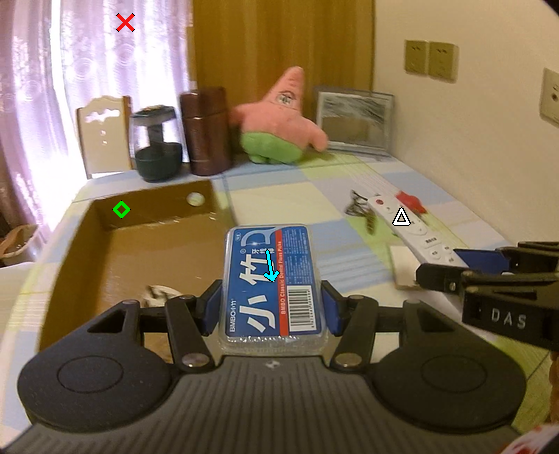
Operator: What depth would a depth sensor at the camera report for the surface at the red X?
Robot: Its depth is about 36.4 inches.
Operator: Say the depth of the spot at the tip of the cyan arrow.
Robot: Approximately 5.4 inches.
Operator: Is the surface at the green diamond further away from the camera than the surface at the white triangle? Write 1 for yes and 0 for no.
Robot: 1
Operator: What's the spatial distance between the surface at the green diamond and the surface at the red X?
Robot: About 51.5 inches, straight-line.
